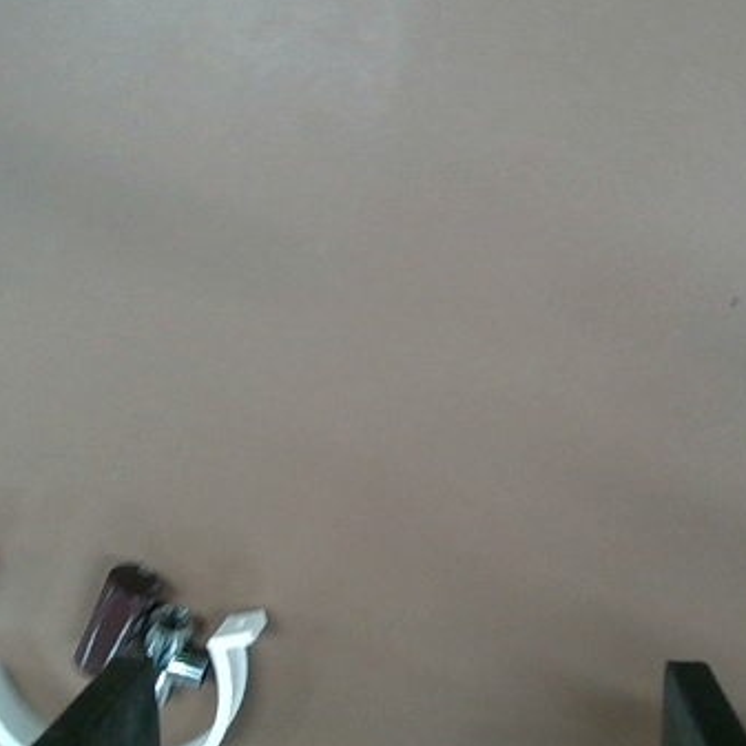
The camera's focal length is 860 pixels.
Question: How far must you still advance to be level with the white C-shaped clip @ (9,722)? Round it.
Answer: around 33 centimetres

Question: Is the white C-shaped clip @ (9,722) located at the right of the gripper, in this picture?
Answer: no

Question: I'm the arm. In my wrist camera, how far is the white C-shaped clip @ (9,722) above or below where I'm pointing? Round it.
Answer: down 17 centimetres

